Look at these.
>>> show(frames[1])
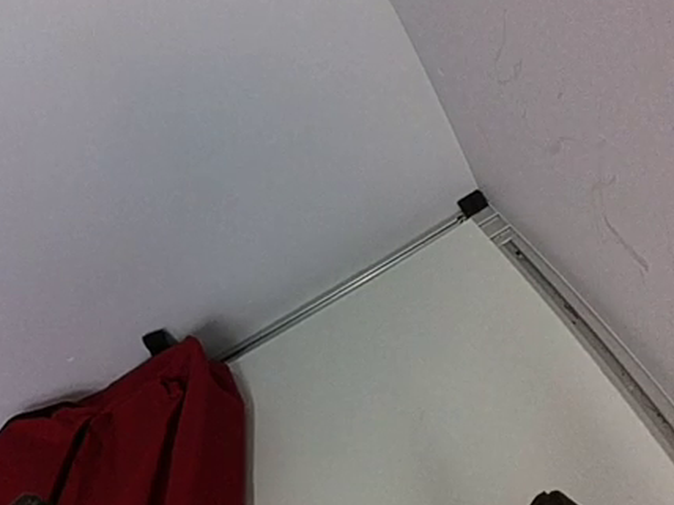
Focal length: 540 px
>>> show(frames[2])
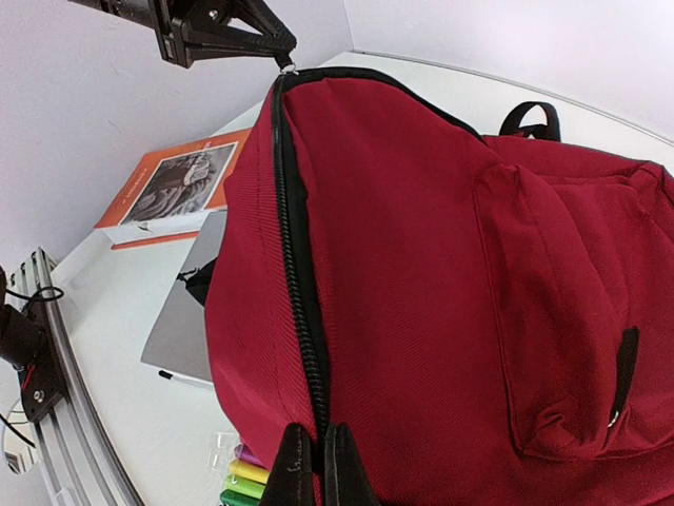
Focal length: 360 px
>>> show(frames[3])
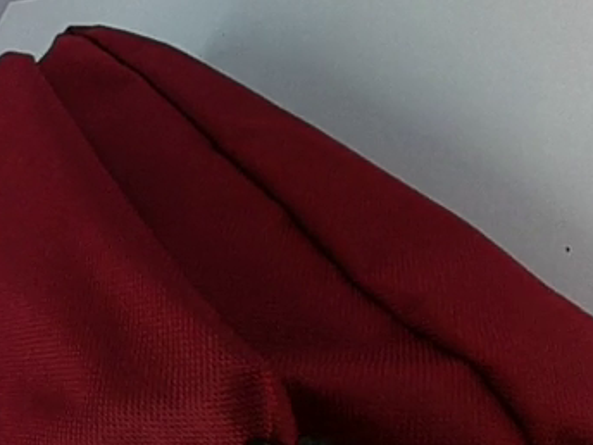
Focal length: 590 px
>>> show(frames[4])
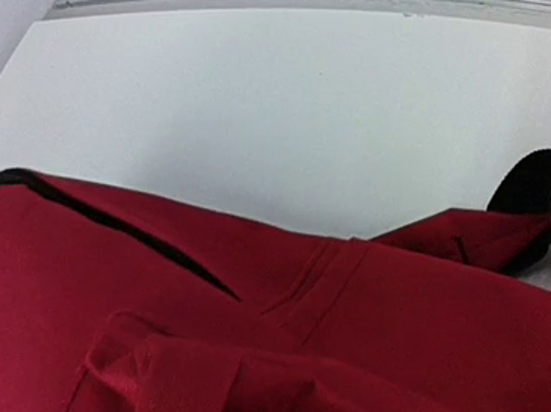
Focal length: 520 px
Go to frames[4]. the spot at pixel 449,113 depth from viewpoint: 28.4 centimeters
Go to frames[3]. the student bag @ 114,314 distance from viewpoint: 13.6 centimeters
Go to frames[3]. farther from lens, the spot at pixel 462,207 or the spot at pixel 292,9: the spot at pixel 292,9
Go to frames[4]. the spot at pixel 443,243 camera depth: 21.5 centimeters
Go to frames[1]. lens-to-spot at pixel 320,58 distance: 50.4 centimeters
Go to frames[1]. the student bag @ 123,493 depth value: 42.3 centimeters
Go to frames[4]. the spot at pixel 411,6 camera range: 34.0 centimeters
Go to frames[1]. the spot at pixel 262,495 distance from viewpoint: 43.3 centimeters
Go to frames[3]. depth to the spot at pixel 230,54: 34.1 centimeters
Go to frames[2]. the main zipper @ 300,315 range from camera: 10.2 centimeters
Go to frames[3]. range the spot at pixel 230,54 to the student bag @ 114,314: 23.8 centimeters
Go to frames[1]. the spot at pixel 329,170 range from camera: 56.7 centimeters
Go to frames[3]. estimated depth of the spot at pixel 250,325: 14.0 centimeters
